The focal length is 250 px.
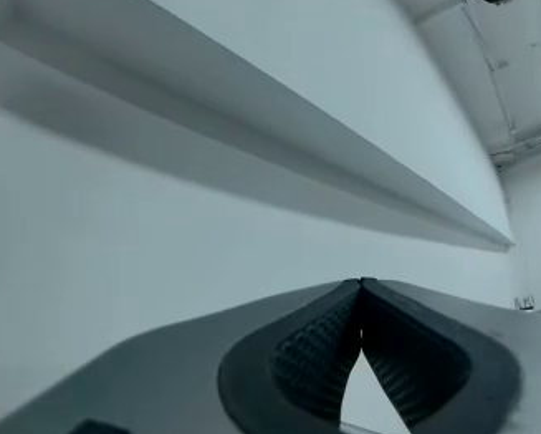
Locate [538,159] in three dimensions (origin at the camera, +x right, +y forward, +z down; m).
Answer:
(4.390, 2.545, -0.745)

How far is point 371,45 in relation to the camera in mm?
636

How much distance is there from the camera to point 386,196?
80.3cm

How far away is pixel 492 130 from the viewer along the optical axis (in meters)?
2.31

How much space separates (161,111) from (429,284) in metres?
1.06

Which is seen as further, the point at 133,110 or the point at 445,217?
the point at 445,217

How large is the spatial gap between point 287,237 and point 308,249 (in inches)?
2.49

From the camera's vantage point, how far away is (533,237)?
262.2cm

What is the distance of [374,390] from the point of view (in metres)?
0.58

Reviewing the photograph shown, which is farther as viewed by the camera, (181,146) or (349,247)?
(349,247)

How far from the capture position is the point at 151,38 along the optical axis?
1.012 ft

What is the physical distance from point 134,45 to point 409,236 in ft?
3.18

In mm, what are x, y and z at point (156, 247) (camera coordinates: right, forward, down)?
(-170, 389, 48)

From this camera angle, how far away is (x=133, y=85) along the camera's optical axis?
14.97 inches

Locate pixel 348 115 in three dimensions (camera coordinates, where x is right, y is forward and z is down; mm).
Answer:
(153, 467, -208)

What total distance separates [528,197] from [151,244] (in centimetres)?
489.3

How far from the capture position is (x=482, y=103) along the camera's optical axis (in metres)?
1.96

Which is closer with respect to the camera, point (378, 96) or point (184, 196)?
point (184, 196)

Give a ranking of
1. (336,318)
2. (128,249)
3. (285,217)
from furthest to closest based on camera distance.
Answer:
(285,217) > (128,249) > (336,318)

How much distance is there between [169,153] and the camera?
414mm

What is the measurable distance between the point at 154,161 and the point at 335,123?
0.33m

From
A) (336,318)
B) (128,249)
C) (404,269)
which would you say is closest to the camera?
(336,318)

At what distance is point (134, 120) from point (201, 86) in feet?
0.39
